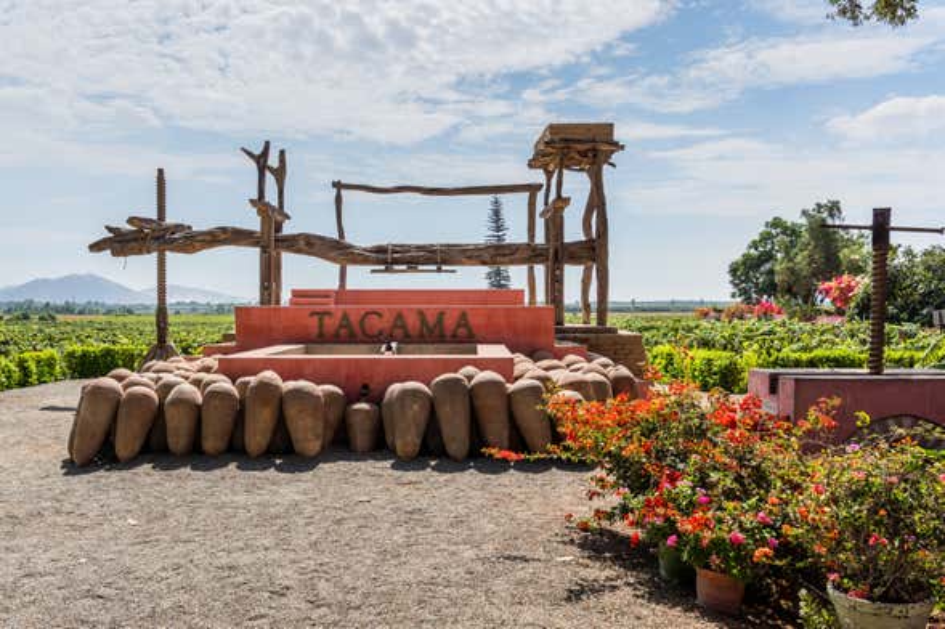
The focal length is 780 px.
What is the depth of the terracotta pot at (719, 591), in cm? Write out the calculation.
Edge pixels: (695, 591), (744, 591)
Physical size ~ 24.1 cm
Size in pixels = 744 - 695 = 49 px
Distance from the camera = focal length * physical size / size in pixels = 780 * 24.1 / 49 = 383.6 cm
